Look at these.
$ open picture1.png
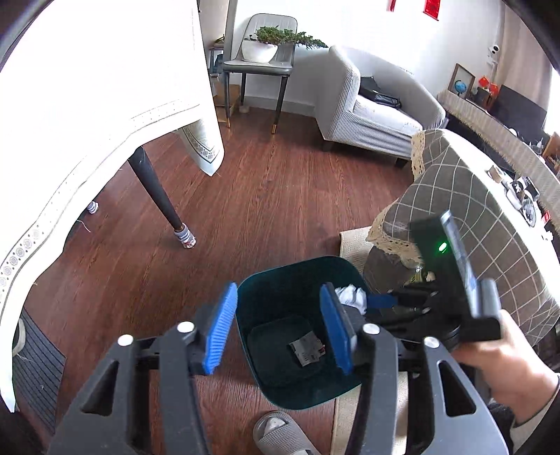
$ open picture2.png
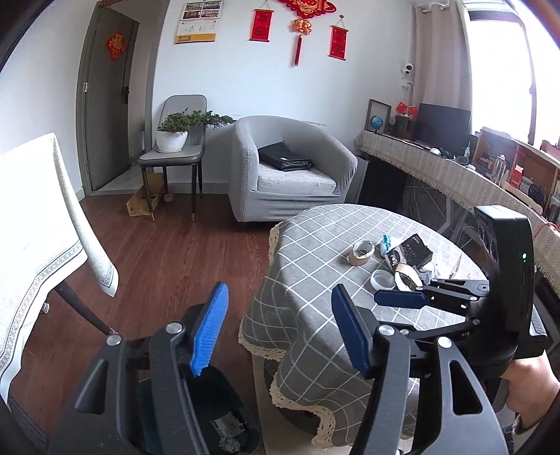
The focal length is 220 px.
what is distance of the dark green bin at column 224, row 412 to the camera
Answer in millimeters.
448
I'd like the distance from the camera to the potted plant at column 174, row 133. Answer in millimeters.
1107
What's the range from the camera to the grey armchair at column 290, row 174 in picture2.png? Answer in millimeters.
1185
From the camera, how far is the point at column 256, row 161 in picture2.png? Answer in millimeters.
1004
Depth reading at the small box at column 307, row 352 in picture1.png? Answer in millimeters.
487
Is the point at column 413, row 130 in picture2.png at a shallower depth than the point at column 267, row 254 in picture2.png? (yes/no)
no
